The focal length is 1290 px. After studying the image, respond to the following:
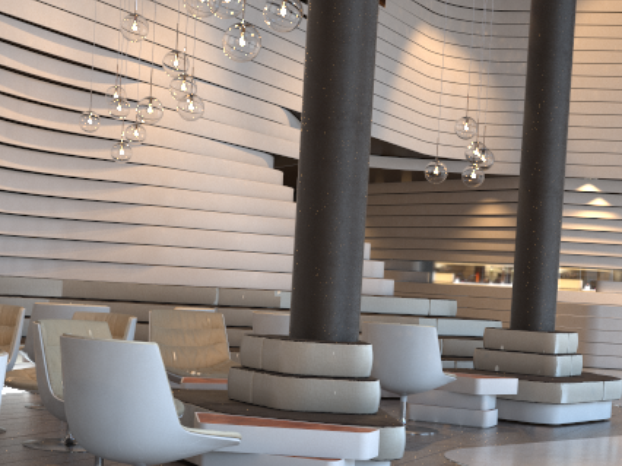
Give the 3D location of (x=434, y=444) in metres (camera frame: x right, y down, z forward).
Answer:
(0.81, 1.39, 8.37)

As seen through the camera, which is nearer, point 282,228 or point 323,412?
point 323,412

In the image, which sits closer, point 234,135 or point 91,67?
point 91,67

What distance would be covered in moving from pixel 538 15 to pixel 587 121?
26.1 feet

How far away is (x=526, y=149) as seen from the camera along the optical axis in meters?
10.9

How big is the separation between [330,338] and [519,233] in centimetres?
451

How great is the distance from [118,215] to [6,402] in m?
2.66

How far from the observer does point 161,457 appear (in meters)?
4.93

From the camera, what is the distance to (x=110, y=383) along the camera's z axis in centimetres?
480

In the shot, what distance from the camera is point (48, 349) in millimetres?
6143

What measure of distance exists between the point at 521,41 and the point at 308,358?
1311cm

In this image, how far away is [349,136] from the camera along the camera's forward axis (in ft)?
22.2

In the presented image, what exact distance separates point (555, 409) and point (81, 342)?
5891 millimetres

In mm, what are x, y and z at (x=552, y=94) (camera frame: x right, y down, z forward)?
(1991, -1135, 10798)

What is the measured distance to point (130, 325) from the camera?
7.26 m

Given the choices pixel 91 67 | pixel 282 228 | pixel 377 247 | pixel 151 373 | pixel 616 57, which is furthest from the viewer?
pixel 377 247

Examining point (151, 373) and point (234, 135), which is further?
point (234, 135)

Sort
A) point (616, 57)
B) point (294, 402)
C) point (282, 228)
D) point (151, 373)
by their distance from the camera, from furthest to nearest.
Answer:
point (616, 57) → point (282, 228) → point (294, 402) → point (151, 373)

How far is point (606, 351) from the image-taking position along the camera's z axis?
18.4 metres

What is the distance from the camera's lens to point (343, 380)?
6498 mm

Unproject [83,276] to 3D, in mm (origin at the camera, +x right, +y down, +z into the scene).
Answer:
(-2045, 397, 11540)

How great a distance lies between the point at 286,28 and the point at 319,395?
194 cm

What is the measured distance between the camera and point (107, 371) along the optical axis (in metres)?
4.80
